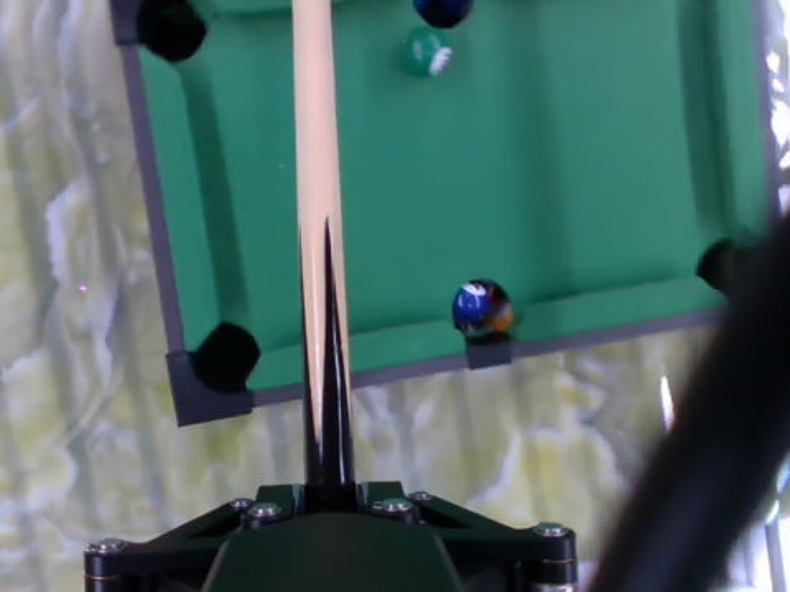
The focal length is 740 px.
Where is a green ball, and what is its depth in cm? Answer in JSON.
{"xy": [425, 50], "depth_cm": 38.2}
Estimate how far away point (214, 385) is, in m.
0.387
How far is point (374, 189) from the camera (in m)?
0.406
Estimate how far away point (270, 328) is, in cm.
40.5
